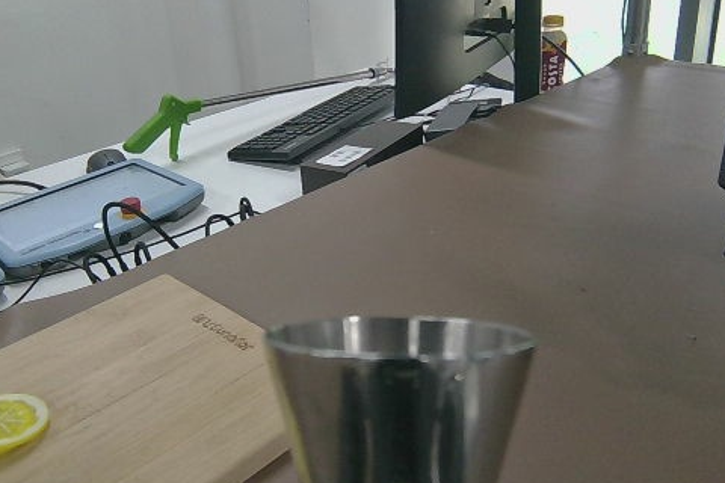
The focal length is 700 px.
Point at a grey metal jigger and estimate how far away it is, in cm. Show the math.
Pixel: (399, 405)
Endpoints: (292, 446), (505, 446)
Size in pixels = 505 − 292 = 213 px
Physical size ≈ 3.5 cm
Distance from the camera = focal length × physical size / size in pixels = 700 × 3.5 / 213 = 11.5 cm
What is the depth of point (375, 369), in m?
0.105
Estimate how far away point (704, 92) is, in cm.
105.8
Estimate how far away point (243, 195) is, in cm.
109.0
